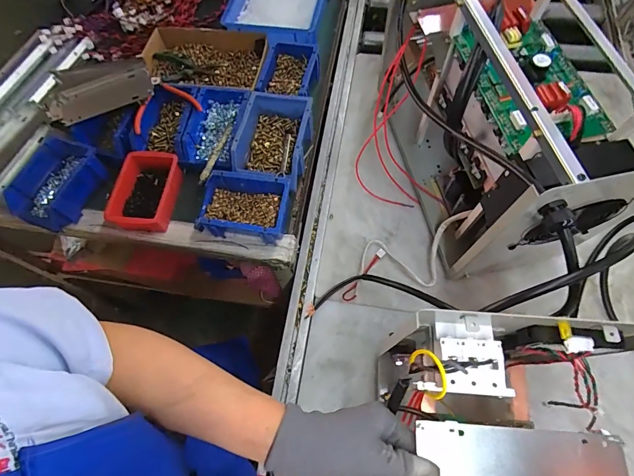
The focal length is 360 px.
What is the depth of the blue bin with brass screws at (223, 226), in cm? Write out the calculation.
Endpoints: (200, 208), (289, 208)
True span ≈ 15.7 cm
Span in pixels = 289 − 200 = 89 px
Distance from the camera = focal length × true span ÷ span in pixels = 360 × 15.7 ÷ 89 = 63.5 cm
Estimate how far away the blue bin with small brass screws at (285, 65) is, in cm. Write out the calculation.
Endpoints: (260, 71), (319, 71)
True span ≈ 12.2 cm
Span in pixels = 319 − 260 = 59 px
Distance from the camera = focal length × true span ÷ span in pixels = 360 × 12.2 ÷ 59 = 74.4 cm
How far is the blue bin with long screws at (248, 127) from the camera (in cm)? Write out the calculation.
Endpoints: (286, 95), (287, 174)
True span ≈ 14.7 cm
Span in pixels = √((287 − 286)² + (174 − 95)²) = 79 px
Distance from the camera = focal length × true span ÷ span in pixels = 360 × 14.7 ÷ 79 = 67.0 cm
